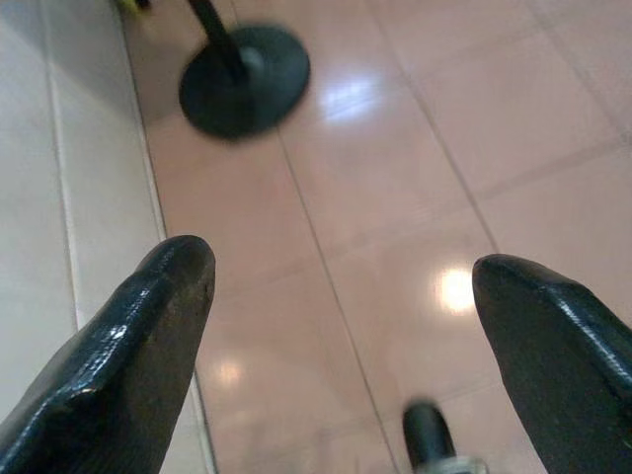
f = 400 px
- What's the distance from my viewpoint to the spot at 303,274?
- 75.6cm
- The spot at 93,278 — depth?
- 53.7cm
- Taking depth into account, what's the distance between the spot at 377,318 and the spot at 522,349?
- 63.4cm
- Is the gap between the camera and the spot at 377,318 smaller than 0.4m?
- no
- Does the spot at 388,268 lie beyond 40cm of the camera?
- yes
